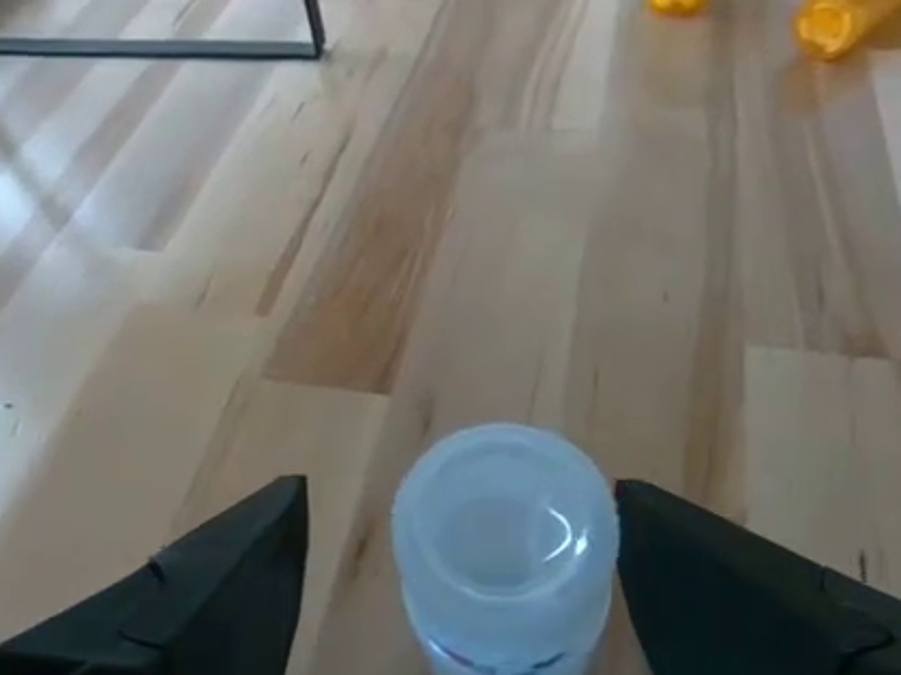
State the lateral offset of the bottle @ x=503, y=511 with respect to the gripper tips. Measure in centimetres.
0.5 centimetres right.
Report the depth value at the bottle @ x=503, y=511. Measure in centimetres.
About 11.0 centimetres.
